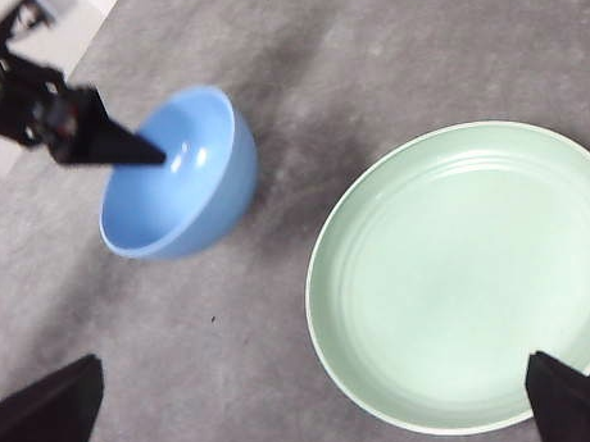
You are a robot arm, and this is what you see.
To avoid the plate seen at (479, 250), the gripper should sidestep left.
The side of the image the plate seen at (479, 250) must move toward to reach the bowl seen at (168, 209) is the left.
